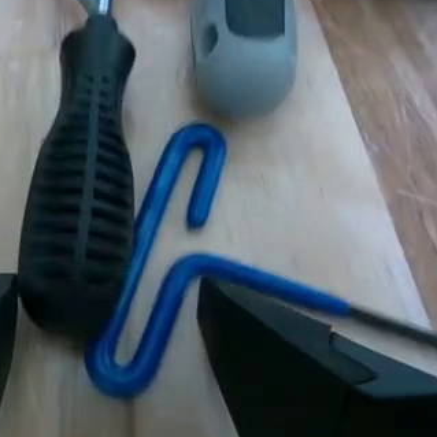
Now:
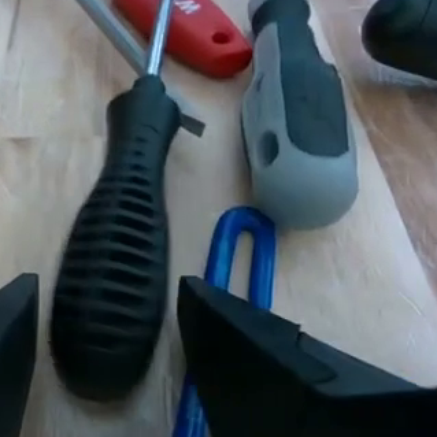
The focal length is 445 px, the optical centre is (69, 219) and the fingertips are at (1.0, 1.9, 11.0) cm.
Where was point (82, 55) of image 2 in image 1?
out of view
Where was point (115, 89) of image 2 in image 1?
[73, 16]
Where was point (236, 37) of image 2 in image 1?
out of view
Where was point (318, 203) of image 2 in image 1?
[259, 89]
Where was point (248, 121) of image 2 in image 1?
[195, 20]
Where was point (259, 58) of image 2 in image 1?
out of view
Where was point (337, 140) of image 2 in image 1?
[274, 23]
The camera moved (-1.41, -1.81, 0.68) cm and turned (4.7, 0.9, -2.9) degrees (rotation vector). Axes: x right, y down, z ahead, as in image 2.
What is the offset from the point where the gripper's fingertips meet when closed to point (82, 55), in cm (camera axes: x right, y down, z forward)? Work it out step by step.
In image 1: out of view, so can't triangulate
Estimated depth ~ 17.6 cm
Right of the camera = (x - centre x) * depth / focal length = (82 - 69) * 17.6 / 445 = 0.5 cm
Down from the camera = (y - centre y) * depth / focal length = (55 - 219) * 17.6 / 445 = -6.5 cm
Offset = (right, down, depth) - fingertips = (0.5, -6.5, 17.6) - (1.0, 1.9, 11.0) = (-0.5, -8.4, 6.6) cm
Would the fingertips close on that exact spot? no
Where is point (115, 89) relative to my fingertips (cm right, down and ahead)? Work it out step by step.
In image 1: (73, 16)
Lens distortion: small
Without the rotation = (73, 16) rotated by (-4.7, -0.9, 2.9) degrees = (75, 59)
Disparity in x = 75 - 115 = -40 px
Pixels from centre = 75 - 69 = 6 px
Depth = (focal length * move right - pixels from centre * move ahead) / disparity = (445 * (-1.41) - 6 * 0.68) / (-40) = (-627.45 - 4.08) / (-40) = -631.53 / (-40) = 15.8 cm
Right of the camera = (x - centre x) * depth / focal length = (115 - 69) * 15.8 / 445 = 1.6 cm
Down from the camera = (y - centre y) * depth / focal length = (89 - 219) * 15.8 / 445 = -4.6 cm
Offset = (right, down, depth) - fingertips = (1.6, -4.6, 15.8) - (1.0, 1.9, 11.0) = (0.6, -6.5, 4.8) cm
Would the fingertips close on that exact spot? no
